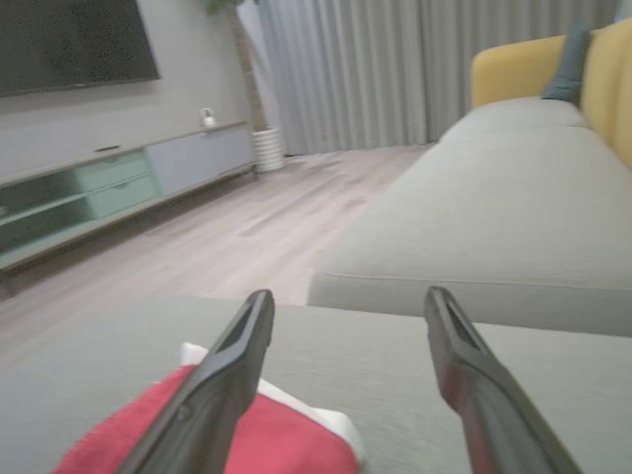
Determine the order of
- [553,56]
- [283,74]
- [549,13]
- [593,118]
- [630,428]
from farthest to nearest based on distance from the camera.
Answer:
[283,74] → [549,13] → [553,56] → [593,118] → [630,428]

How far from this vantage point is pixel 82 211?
2.125m

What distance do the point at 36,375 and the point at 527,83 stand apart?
2.688 m

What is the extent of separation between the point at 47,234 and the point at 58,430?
2029 mm

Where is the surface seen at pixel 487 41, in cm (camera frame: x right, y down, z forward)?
(142.0, -161.9, 312.1)

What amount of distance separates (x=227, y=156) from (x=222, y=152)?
5.7 cm

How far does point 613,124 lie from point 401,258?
113.3cm

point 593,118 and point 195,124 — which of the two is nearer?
point 593,118

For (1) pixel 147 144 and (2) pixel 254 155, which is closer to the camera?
(1) pixel 147 144

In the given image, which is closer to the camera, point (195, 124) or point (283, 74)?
point (195, 124)

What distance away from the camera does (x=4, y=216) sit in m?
1.831

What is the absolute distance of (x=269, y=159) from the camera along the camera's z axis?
3.544m

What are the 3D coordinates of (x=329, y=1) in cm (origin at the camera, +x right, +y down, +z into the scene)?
(13.0, -212.8, 356.2)

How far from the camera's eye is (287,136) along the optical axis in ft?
14.100

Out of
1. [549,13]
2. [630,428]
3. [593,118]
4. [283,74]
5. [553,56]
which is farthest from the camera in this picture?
[283,74]

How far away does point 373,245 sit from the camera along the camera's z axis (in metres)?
0.609

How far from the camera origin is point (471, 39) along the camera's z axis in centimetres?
317.3

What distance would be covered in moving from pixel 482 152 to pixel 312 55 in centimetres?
322.1

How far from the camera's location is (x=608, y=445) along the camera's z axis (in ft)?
0.624

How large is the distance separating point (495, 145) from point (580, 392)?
997 millimetres

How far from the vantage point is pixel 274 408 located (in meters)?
0.209

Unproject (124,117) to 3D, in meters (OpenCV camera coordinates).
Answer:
(-1.241, -0.771, 2.592)

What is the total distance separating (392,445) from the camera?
224mm
